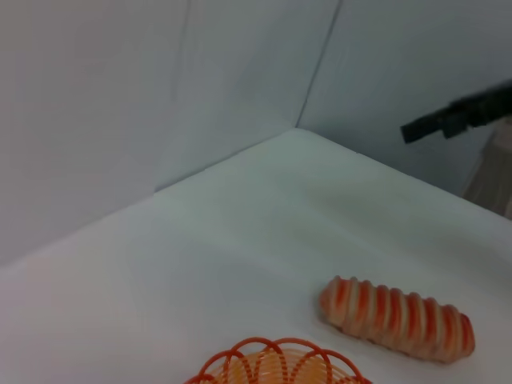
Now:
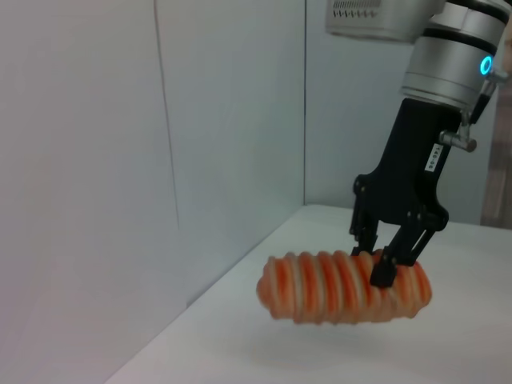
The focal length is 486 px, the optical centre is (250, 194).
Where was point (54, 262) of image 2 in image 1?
[28, 97]
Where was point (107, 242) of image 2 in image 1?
[91, 97]
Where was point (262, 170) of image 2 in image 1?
[268, 76]
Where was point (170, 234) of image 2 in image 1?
[159, 112]
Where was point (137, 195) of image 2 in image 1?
[135, 56]
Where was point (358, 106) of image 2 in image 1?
[386, 42]
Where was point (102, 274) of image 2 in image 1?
[77, 129]
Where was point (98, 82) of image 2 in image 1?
out of view
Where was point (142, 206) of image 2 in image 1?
[137, 69]
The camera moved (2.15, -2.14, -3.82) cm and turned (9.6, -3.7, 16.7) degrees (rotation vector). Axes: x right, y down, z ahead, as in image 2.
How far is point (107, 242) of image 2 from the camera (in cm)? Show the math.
Match in image 1: (91, 97)
Lens distortion: small
Corrected for the turn = (91, 97) rotated by (-9.6, 3.7, -16.7) degrees = (118, 223)
Parallax in y = 223 − 242 = -19 px
Pixels from centre = 223 − 194 = 29 px
Depth = (focal length × move down − pixels from centre × move ahead) ÷ parallax = (486 × (-2.14) − 29 × (-3.82)) ÷ (-19) = (-1040.04 − (-110.78)) ÷ (-19) = -929.26 ÷ (-19) = 48.9 cm
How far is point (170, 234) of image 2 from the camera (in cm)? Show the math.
Match in image 1: (159, 112)
Lens distortion: small
Corrected for the turn = (159, 112) rotated by (-9.6, 3.7, -16.7) degrees = (184, 218)
Parallax in y = 218 − 234 = -16 px
Pixels from centre = 218 − 194 = 24 px
Depth = (focal length × move down − pixels from centre × move ahead) ÷ parallax = (486 × (-2.14) − 24 × (-3.82)) ÷ (-16) = (-1040.04 − (-91.68)) ÷ (-16) = -948.36 ÷ (-16) = 59.3 cm
